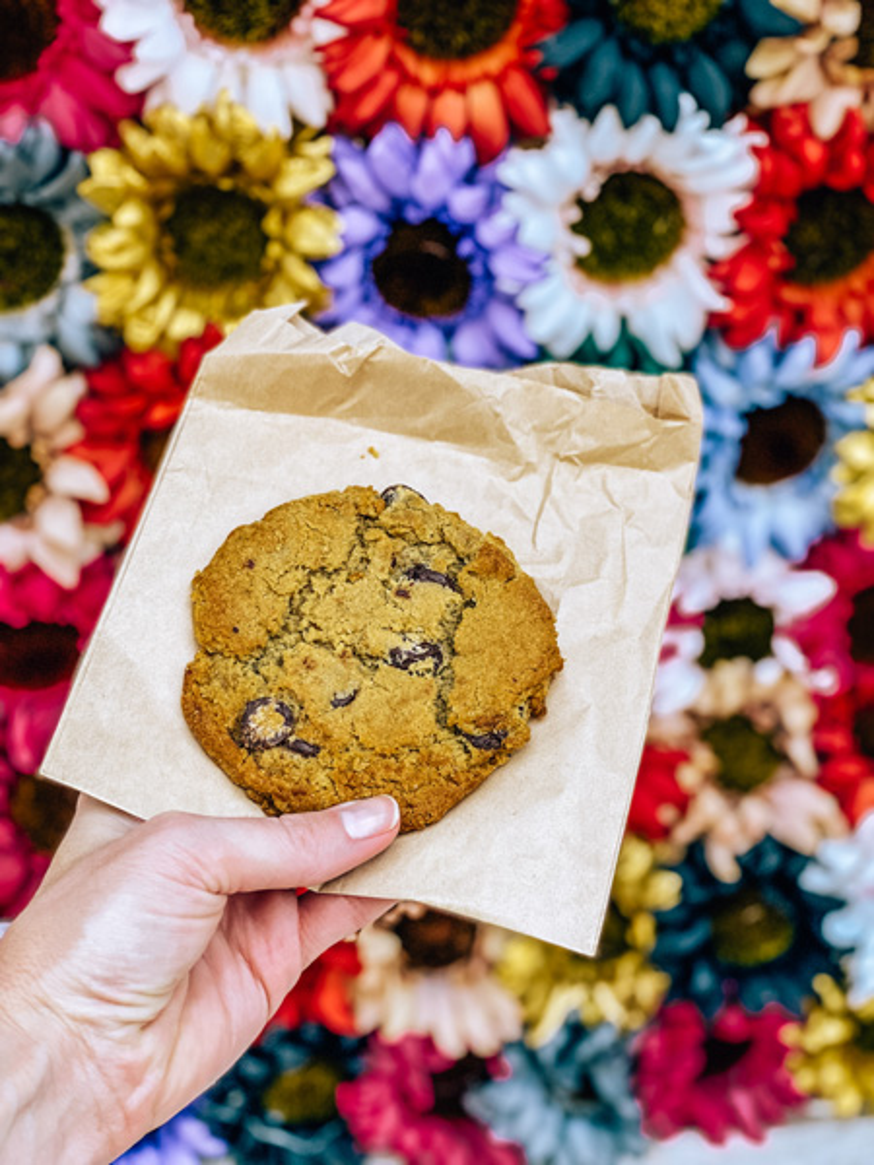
> The plastic flower at pixel column 628, row 228 is how far from the yellow flower at pixel column 206, row 222, in centimetres? Digits only.
15.0
> the plastic flower at pixel column 628, row 228, width
Use centimetres. Digits only.
10.2
> Ignore everything else; how wide is the blue flower at pixel column 428, row 249, in centimetres? Digits only.
9.8
